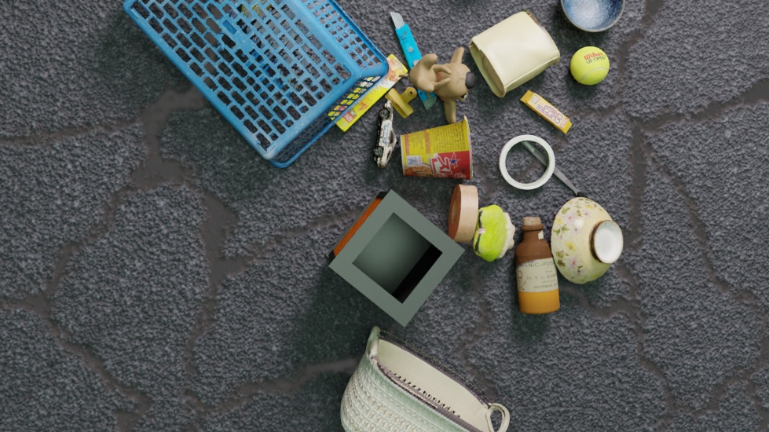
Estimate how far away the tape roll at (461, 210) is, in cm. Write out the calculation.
Edge pixels: (467, 184), (461, 243)
Real size ≈ 9.7 cm
Apparent size = √((467 - 461)² + (243 - 184)²) = 59 px
Focal length ≈ 720 px
Depth = focal length · real size / apparent size = 720 · 9.7 / 59 = 118.4 cm
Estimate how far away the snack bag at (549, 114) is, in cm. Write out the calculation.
Edge pixels: (524, 94), (570, 128)
Real size ≈ 9.9 cm
Apparent size = √((570 - 524)² + (128 - 94)²) = 57 px
Depth = focal length · real size / apparent size = 720 · 9.9 / 57 = 125.1 cm
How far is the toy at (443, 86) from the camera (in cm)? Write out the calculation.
Edge pixels: (455, 50), (454, 123)
Real size ≈ 11.9 cm
Apparent size = √((455 - 454)² + (123 - 50)²) = 73 px
Depth = focal length · real size / apparent size = 720 · 11.9 / 73 = 117.4 cm
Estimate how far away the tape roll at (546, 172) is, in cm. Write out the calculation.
Edge pixels: (498, 162), (555, 162)
Real size ≈ 9.7 cm
Apparent size = 555 - 498 = 57 px
Depth = focal length · real size / apparent size = 720 · 9.7 / 57 = 122.5 cm
